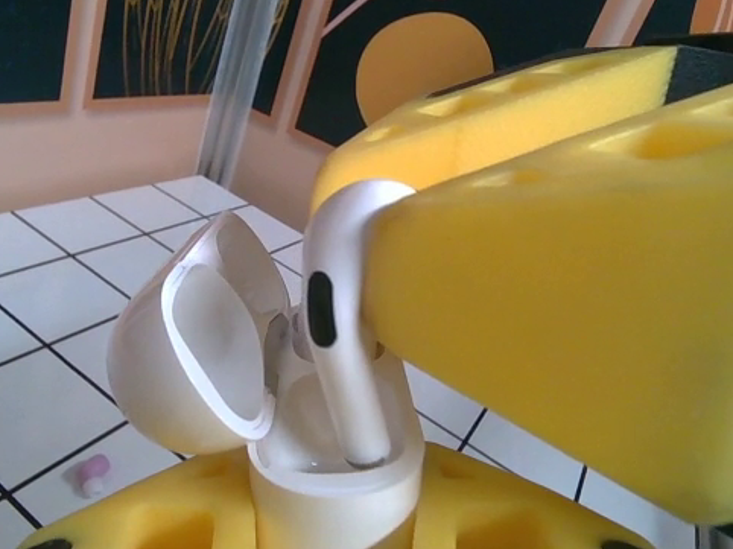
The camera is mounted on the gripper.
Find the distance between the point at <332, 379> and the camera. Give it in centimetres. ~6.7 cm
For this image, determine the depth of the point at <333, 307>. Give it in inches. ~2.5 in
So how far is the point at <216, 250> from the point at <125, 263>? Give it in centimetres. ~55.1 cm
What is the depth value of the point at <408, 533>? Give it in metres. ~0.069 m
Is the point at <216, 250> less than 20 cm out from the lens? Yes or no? Yes
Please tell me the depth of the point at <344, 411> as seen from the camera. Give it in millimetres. ~68 mm
